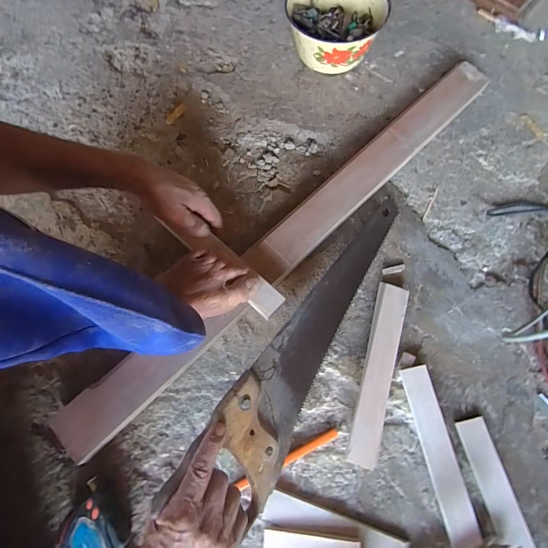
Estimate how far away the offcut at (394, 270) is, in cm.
52.9
